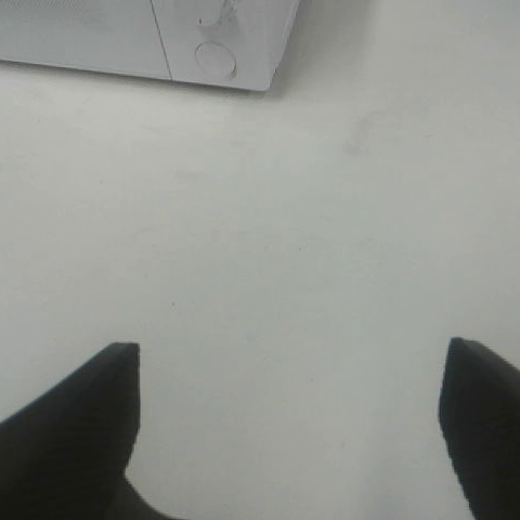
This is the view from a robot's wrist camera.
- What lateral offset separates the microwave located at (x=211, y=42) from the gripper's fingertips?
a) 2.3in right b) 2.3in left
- b)
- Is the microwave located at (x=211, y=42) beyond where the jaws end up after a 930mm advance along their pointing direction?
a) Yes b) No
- b)
